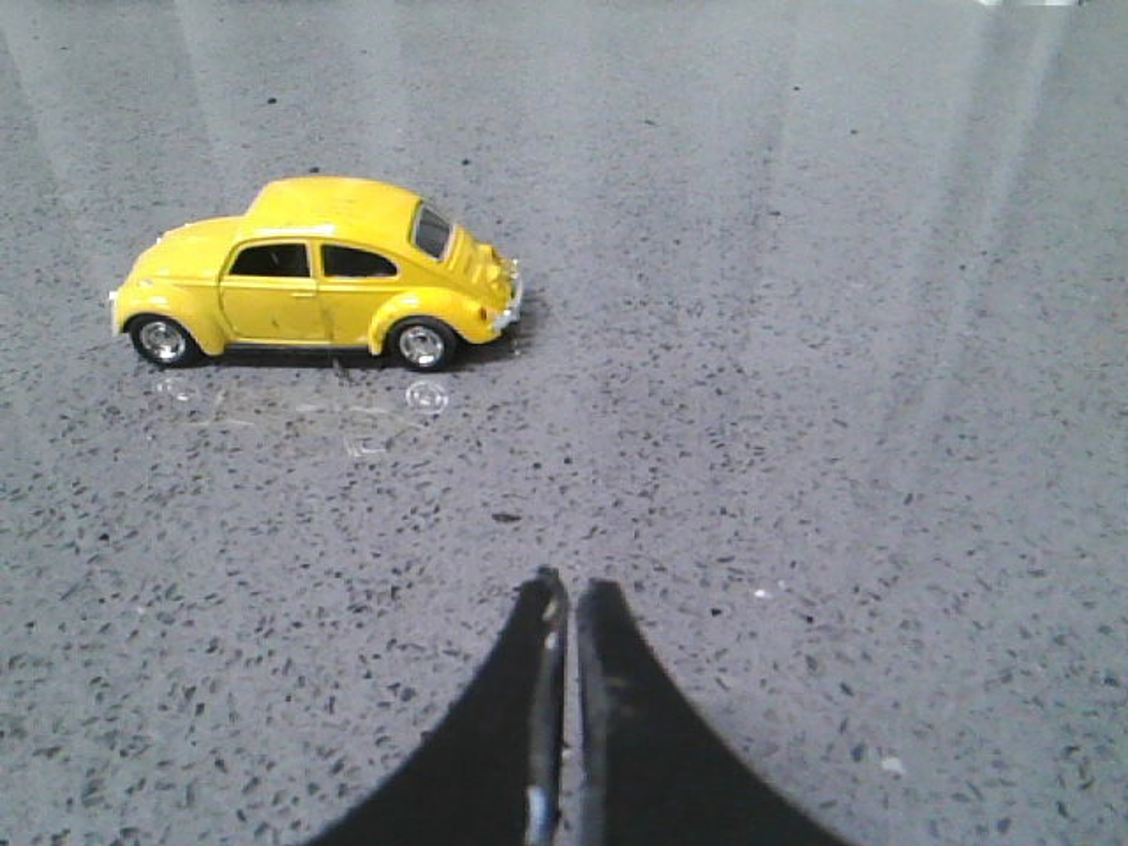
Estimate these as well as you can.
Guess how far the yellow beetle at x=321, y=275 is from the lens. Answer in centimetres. Around 22.4 centimetres.
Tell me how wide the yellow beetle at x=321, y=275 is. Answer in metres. I'd put it at 0.049 metres.
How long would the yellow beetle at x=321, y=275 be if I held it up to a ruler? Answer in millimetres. Somewhere around 106 millimetres.
